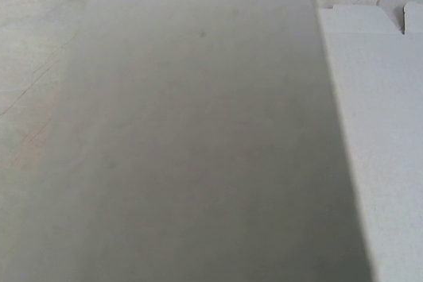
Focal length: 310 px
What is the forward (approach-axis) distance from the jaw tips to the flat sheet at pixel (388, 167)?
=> 8 centimeters
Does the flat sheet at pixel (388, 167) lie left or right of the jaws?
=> right
